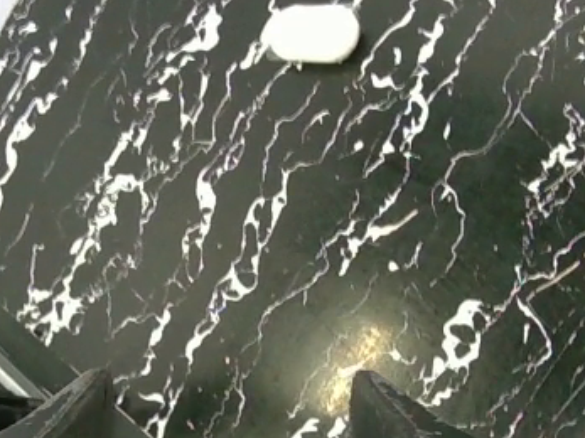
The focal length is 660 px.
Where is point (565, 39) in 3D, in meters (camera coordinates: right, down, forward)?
(0.168, -0.110, 0.439)

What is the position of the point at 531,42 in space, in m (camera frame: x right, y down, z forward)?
(0.150, -0.110, 0.447)

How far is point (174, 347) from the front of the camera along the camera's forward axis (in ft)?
1.582

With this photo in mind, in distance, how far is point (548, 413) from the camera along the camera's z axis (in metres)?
0.377

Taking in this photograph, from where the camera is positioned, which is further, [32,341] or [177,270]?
[32,341]

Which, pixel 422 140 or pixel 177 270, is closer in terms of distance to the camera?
pixel 422 140

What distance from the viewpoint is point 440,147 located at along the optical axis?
17.70 inches

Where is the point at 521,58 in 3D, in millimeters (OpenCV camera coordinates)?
(144, -101, 447)

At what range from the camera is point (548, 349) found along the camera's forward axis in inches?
15.26

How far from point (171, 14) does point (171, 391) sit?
31.8 centimetres

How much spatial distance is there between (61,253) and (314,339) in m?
0.243

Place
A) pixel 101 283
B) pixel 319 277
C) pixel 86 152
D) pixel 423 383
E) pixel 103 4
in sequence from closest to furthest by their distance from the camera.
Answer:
1. pixel 423 383
2. pixel 319 277
3. pixel 101 283
4. pixel 86 152
5. pixel 103 4

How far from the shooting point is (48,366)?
52.5 cm

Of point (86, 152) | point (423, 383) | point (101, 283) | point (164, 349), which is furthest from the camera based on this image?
point (86, 152)

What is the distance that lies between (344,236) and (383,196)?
0.037 metres

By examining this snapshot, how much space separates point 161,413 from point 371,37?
31.2 cm

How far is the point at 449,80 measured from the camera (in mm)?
461

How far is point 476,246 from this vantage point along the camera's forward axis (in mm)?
421

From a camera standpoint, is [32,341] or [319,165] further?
[32,341]

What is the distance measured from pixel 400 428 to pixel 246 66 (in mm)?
455

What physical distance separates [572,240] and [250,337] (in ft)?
0.701

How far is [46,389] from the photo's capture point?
0.520 meters

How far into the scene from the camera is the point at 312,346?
0.442 metres
